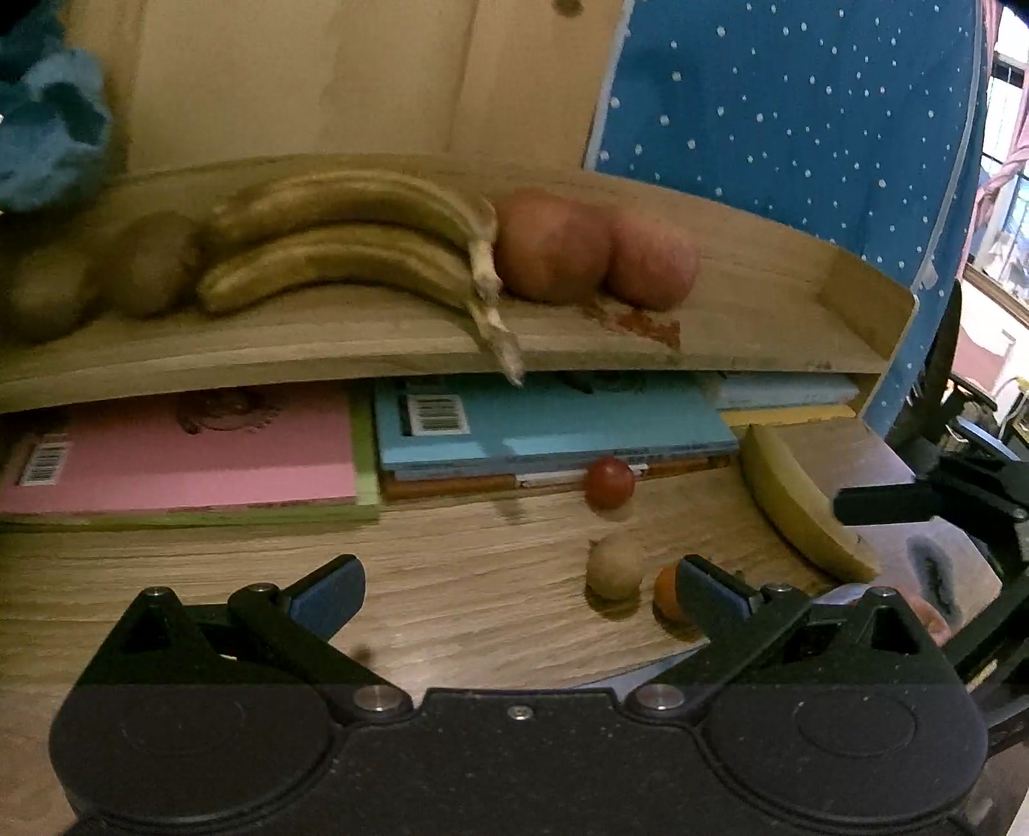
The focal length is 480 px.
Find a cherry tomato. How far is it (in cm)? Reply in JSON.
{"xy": [609, 477], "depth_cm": 23.6}
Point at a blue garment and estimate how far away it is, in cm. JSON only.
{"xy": [823, 117], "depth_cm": 28.9}
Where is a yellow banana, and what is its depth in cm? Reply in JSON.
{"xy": [784, 492], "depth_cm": 24.2}
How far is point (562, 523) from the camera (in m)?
0.232
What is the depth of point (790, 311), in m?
0.353
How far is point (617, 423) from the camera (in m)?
0.267
